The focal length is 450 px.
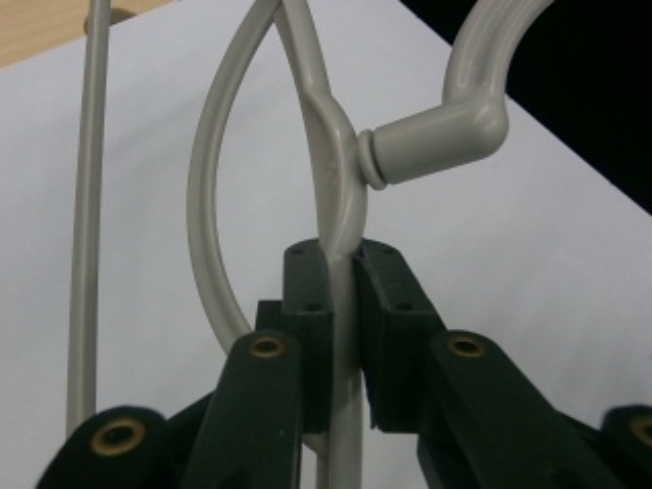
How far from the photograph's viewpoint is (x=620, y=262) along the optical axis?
0.395 metres

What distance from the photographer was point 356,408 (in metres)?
0.093

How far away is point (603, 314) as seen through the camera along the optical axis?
363mm

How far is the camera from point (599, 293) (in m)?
0.372

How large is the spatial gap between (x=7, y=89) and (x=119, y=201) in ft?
0.358

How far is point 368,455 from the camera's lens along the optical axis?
0.855 feet

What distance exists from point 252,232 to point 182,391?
109mm

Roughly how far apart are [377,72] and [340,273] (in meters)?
0.345

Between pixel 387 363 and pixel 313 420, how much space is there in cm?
1.8

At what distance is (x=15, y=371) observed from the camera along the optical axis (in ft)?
0.703

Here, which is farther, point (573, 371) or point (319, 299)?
point (573, 371)

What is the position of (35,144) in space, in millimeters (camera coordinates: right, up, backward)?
(-183, 63, -269)

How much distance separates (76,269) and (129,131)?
0.108 m

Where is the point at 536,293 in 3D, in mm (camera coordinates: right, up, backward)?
(162, -38, -351)

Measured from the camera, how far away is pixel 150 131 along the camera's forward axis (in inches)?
11.84

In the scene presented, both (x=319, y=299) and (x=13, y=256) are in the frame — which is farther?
(x=13, y=256)

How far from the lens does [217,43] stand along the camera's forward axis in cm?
35.6

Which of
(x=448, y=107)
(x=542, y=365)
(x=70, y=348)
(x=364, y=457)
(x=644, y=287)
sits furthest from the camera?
(x=644, y=287)

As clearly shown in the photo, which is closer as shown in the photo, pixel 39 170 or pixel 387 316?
pixel 387 316

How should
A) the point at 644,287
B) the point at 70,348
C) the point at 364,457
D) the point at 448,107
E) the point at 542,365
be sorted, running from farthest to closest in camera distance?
the point at 644,287
the point at 542,365
the point at 364,457
the point at 70,348
the point at 448,107

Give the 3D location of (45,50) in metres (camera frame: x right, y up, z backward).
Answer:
(-0.212, 0.147, -0.323)

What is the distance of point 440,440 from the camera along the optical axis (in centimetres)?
6.8

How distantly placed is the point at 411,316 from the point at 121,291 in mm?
218
